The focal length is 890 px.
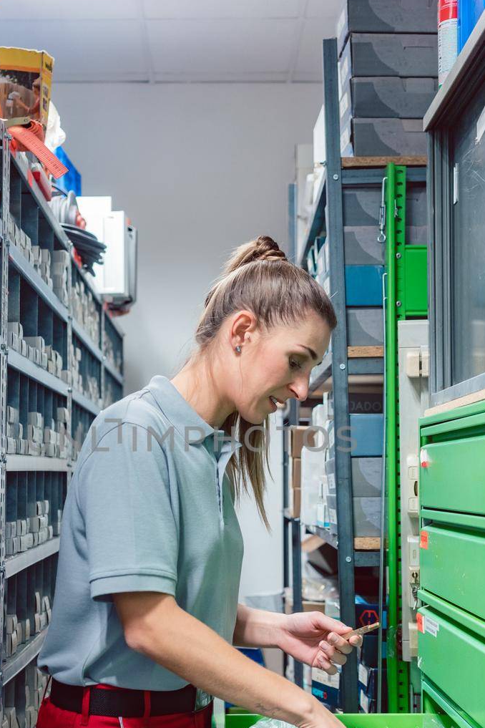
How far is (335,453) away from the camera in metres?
2.84

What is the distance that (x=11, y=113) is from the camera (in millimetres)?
2949

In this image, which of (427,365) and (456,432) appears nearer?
(456,432)

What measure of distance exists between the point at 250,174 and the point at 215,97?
0.54m

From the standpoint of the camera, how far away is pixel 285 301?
5.41ft

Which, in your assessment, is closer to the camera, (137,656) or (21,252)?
(137,656)

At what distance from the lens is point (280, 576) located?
561cm

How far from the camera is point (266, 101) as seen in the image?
5.88 m

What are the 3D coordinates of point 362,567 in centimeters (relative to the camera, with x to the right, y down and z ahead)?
(44, 75, 325)

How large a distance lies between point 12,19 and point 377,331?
3.21 meters

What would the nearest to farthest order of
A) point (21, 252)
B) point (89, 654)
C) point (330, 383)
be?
1. point (89, 654)
2. point (21, 252)
3. point (330, 383)

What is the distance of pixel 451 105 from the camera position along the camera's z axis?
1955mm

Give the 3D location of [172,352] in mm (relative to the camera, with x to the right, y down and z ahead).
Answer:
(-463, -73, 5828)

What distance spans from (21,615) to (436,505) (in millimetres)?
1420

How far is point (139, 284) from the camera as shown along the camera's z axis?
5.85 meters

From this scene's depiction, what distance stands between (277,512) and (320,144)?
287cm

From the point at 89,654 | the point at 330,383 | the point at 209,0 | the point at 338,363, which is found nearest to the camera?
the point at 89,654

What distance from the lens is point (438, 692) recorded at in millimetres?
1683

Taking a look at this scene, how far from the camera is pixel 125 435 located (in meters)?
1.46

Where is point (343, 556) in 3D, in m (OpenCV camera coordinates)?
(0.31, 0.59, 2.71)

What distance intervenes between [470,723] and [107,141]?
498 cm

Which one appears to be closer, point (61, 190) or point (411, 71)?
point (411, 71)

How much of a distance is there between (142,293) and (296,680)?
2713mm
